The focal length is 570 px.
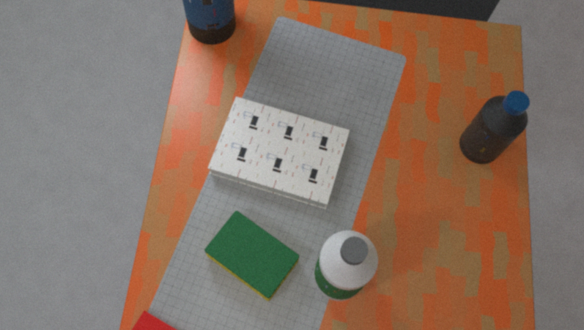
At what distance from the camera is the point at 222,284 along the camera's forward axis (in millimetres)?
762

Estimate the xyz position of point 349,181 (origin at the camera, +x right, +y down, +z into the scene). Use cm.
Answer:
(8.4, 2.3, 82.3)

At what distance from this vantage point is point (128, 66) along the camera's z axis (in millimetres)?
1953

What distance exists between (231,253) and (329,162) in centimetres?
19.0

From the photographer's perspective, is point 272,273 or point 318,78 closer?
point 272,273

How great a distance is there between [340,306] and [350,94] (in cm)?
32.2

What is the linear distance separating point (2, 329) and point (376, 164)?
4.331ft

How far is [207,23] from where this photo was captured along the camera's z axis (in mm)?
847

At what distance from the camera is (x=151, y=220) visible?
0.79 m

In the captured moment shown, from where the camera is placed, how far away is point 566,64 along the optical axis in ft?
6.65

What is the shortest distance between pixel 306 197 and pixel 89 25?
1.52 m

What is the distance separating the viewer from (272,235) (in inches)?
29.80

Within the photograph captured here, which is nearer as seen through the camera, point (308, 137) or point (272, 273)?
point (272, 273)

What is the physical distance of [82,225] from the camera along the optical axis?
1.74m

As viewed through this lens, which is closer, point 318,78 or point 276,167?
point 276,167

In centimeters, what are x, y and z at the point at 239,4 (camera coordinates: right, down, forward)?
(-8.6, -26.3, 93.0)

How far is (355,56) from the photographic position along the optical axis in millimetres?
901
